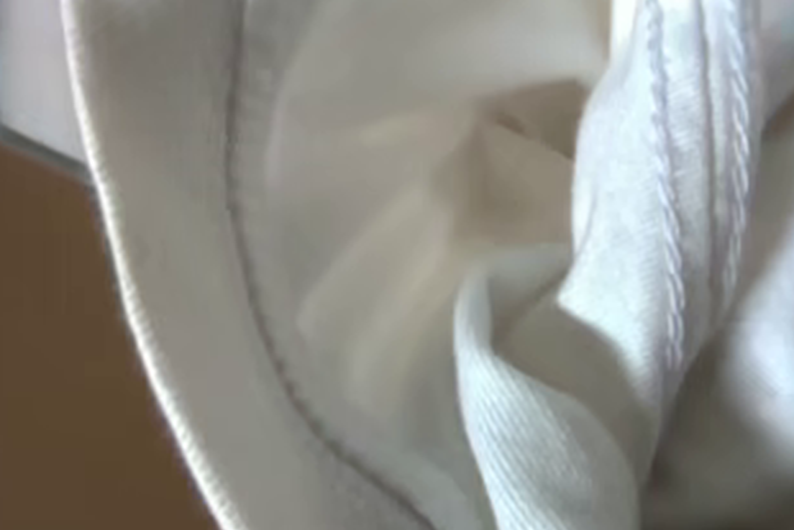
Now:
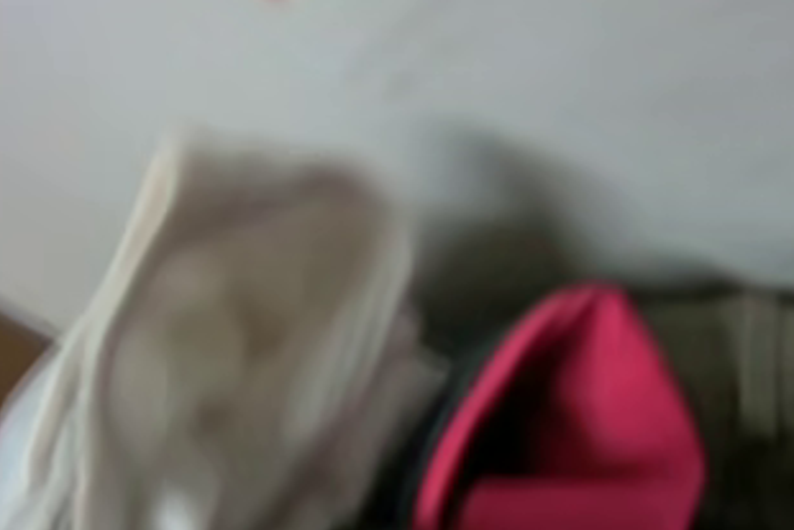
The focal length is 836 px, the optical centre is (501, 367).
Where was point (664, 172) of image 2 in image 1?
out of view
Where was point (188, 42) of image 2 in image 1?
out of view
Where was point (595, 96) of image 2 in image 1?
out of view
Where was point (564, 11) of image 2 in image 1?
out of view
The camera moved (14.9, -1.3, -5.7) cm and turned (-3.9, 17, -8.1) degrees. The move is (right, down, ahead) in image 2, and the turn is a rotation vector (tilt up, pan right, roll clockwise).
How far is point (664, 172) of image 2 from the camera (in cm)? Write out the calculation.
In image 1: out of view, so can't triangulate
Depth ≈ 23.1 cm
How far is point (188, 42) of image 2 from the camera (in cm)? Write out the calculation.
In image 1: out of view, so can't triangulate
Depth ≈ 23.7 cm
